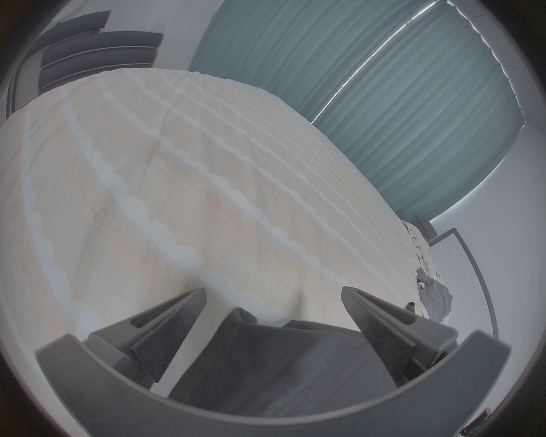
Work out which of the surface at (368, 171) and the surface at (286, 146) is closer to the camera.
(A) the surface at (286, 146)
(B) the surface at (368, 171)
A
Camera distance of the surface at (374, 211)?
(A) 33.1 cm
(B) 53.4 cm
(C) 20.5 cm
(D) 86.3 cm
B
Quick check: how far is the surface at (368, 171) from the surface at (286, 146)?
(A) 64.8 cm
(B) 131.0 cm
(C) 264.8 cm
B
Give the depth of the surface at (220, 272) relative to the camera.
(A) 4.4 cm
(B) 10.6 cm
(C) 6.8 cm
B
